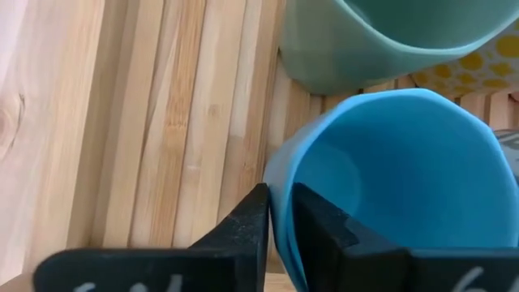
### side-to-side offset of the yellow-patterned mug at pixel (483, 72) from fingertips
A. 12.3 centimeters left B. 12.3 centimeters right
B

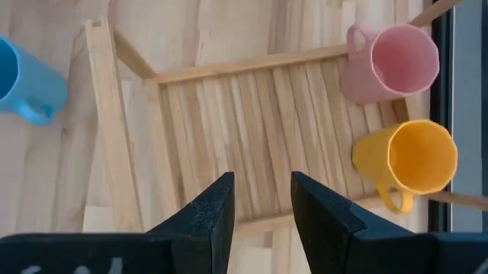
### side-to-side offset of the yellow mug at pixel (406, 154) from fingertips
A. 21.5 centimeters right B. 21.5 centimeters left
A

